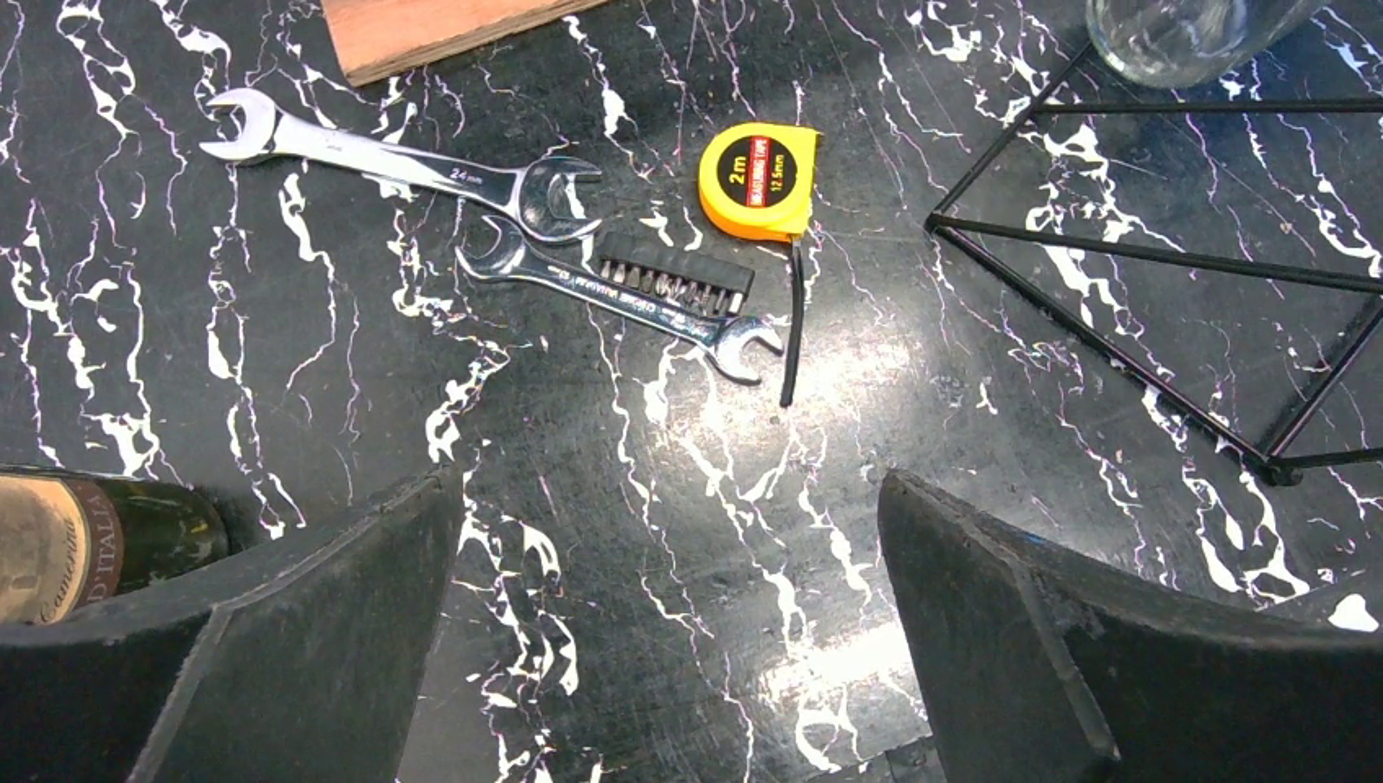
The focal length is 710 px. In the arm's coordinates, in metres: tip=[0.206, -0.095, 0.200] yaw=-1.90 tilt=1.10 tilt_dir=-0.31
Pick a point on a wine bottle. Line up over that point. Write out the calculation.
Wine bottle: pixel (103, 534)
Going straight down, the gripper lands at: (681, 524)
Offset right in the image ≈ -0.215 m
Offset up in the image ≈ -0.009 m
Image right, in the arm's axes = (cos(yaw), sin(yaw)) = (cos(-1.90), sin(-1.90)) = (-0.323, -0.946)
Image up, in the arm's axes = (-sin(yaw), cos(yaw)) = (0.946, -0.323)
Move = offset right × image right + offset up × image up = -0.215 × (-0.323, -0.946) + (-0.009) × (0.946, -0.323) = (0.061, 0.206) m
New position = tip + move = (0.206, -0.095) + (0.061, 0.206) = (0.267, 0.111) m
Distance to move = √(0.061² + 0.206²) = 0.215 m
Already lined up (within 0.02 m)? 0.215 ≥ 0.02, so no
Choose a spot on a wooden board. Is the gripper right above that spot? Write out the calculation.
Wooden board: pixel (390, 33)
Going straight down, the gripper lands at: (681, 524)
Offset right in the image ≈ -0.159 m
Offset up in the image ≈ 0.262 m
Image right, in the arm's axes = (cos(yaw), sin(yaw)) = (cos(-1.90), sin(-1.90)) = (-0.323, -0.946)
Image up, in the arm's axes = (-sin(yaw), cos(yaw)) = (0.946, -0.323)
Move = offset right × image right + offset up × image up = -0.159 × (-0.323, -0.946) + 0.262 × (0.946, -0.323) = (0.299, 0.066) m
New position = tip + move = (0.206, -0.095) + (0.299, 0.066) = (0.505, -0.029) m
Distance to move = √(0.299² + 0.066²) = 0.306 m
Lined up (within 0.02 m)? 0.306 ≥ 0.02, so no
